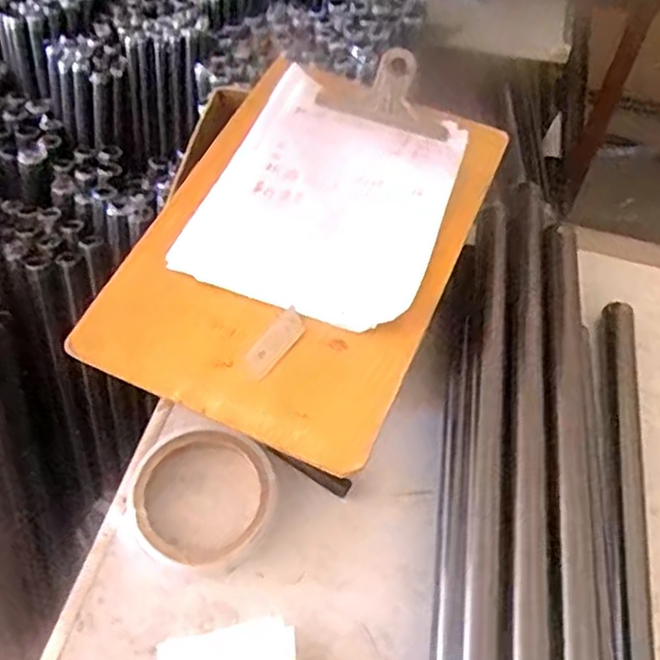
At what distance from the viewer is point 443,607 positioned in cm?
38.4

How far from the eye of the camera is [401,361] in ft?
1.350

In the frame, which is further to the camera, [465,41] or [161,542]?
[465,41]

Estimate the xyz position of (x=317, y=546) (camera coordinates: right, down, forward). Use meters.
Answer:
(-0.009, 0.146, 0.468)

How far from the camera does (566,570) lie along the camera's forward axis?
0.374 m

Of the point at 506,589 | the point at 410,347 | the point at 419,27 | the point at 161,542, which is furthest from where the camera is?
the point at 419,27

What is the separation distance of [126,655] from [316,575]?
12.5cm

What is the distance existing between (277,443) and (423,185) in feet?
0.676

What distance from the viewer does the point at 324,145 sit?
493 millimetres

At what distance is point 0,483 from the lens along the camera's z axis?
0.702m

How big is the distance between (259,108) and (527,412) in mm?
287

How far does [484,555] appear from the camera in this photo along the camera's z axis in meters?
0.384

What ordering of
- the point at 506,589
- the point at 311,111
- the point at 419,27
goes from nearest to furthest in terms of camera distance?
the point at 506,589, the point at 311,111, the point at 419,27

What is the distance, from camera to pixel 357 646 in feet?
1.432

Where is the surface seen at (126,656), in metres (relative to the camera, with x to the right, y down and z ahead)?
(-0.125, 0.201, 0.427)

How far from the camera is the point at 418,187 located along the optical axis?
0.473 metres

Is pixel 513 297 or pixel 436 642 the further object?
pixel 513 297

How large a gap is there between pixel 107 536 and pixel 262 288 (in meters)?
0.198

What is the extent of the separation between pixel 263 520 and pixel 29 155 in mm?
474

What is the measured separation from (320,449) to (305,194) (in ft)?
0.597

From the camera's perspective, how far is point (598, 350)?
523mm

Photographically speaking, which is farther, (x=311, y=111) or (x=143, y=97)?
(x=143, y=97)

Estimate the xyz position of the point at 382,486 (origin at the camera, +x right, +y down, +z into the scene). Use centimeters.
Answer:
(3.7, 10.9, 48.5)
